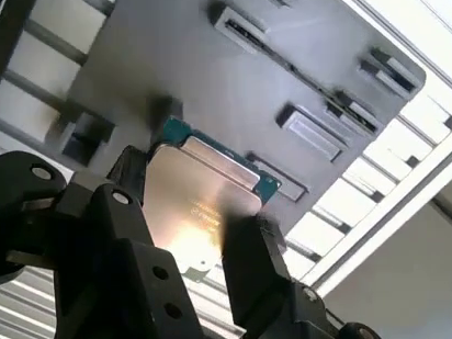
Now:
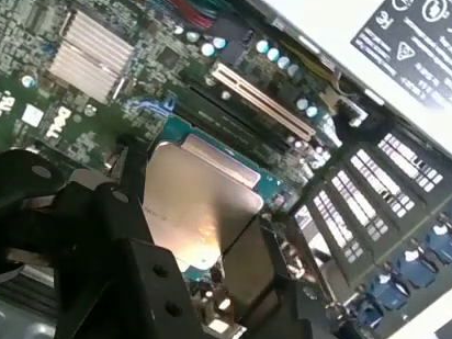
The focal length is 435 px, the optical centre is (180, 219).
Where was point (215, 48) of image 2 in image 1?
out of view
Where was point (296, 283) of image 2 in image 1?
on the gripper
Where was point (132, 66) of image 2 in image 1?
out of view
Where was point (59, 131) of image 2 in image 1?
out of view
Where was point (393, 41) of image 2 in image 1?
out of view
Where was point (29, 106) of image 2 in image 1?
out of view
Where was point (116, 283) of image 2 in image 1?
on the gripper
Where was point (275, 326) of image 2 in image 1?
on the gripper
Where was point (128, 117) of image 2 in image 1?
out of view
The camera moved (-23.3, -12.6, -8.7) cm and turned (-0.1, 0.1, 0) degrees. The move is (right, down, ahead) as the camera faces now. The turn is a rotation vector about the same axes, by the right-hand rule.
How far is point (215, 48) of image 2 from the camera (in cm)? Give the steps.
In image 1: out of view, so can't triangulate
Depth by eye ≈ 28.6 cm
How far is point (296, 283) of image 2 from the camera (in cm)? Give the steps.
In image 1: it moves with the camera, so can't triangulate
Depth by eye ≈ 11.9 cm
